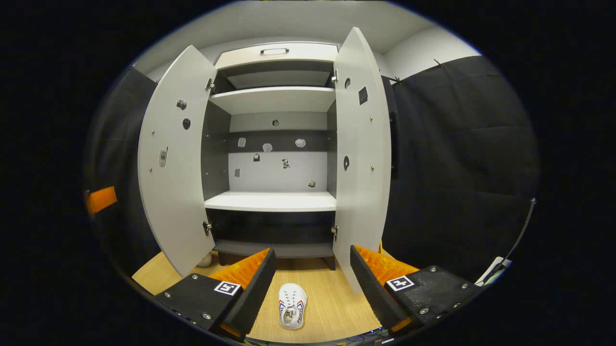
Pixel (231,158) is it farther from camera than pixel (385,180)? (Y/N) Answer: Y
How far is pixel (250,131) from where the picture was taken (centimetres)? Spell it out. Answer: sixty-five centimetres
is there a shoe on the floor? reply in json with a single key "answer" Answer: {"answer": "yes"}
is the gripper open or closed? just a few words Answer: it's open
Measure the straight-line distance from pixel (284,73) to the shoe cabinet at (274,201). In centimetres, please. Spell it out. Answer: fifty-seven centimetres
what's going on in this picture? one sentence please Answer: a wide fisheye view shows a white cabinet with its doors open and mostly empty shelves, a white shoe on the wooden floor in front of it, and black and orange gripper fingers at the bottom.
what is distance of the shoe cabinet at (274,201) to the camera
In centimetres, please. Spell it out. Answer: forty-nine centimetres
